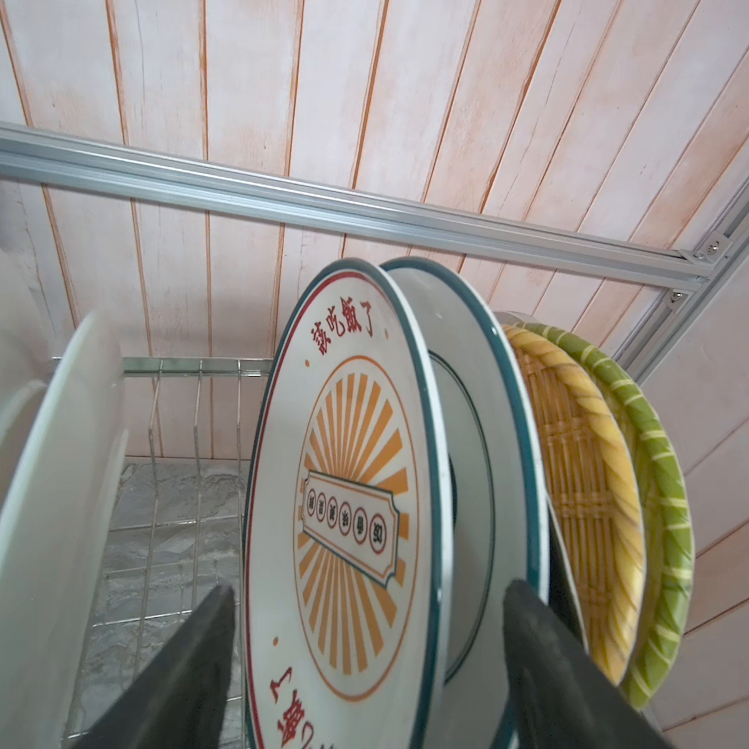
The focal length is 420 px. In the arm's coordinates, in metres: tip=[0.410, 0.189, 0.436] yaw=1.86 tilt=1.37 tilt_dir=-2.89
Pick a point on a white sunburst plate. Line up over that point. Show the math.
White sunburst plate: at (349, 500)
Spot straight below the gripper: (335, 713)
Gap right in the image ~ -0.004 m
Gap up in the image ~ 0.051 m
Image right, in the arm's axes = (cos(yaw), sin(yaw)) = (cos(1.86), sin(1.86)) = (-0.285, 0.958)
Image up, in the arm's axes = (-sin(yaw), cos(yaw)) = (-0.958, -0.285)
Move = gap right * image right + gap up * image up = -0.004 * (-0.285, 0.958) + 0.051 * (-0.958, -0.285) = (-0.048, -0.018) m
New position = tip + move = (0.410, 0.189) + (-0.048, -0.018) = (0.362, 0.171) m
Length of the move = sqrt((-0.048)**2 + (-0.018)**2) = 0.051 m
Lined up before moving (within 0.02 m)? 0.051 >= 0.02, so no
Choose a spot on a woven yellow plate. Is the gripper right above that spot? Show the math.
Woven yellow plate: at (587, 456)
Spot straight below the gripper: (335, 713)
Gap right in the image ~ 0.078 m
Gap up in the image ~ 0.057 m
Image right, in the arm's axes = (cos(yaw), sin(yaw)) = (cos(1.86), sin(1.86)) = (-0.285, 0.958)
Image up, in the arm's axes = (-sin(yaw), cos(yaw)) = (-0.958, -0.285)
Move = gap right * image right + gap up * image up = 0.078 * (-0.285, 0.958) + 0.057 * (-0.958, -0.285) = (-0.077, 0.058) m
New position = tip + move = (0.410, 0.189) + (-0.077, 0.058) = (0.333, 0.247) m
Length of the move = sqrt((-0.077)**2 + 0.058**2) = 0.096 m
Lined up (within 0.02 m)? 0.096 >= 0.02, so no
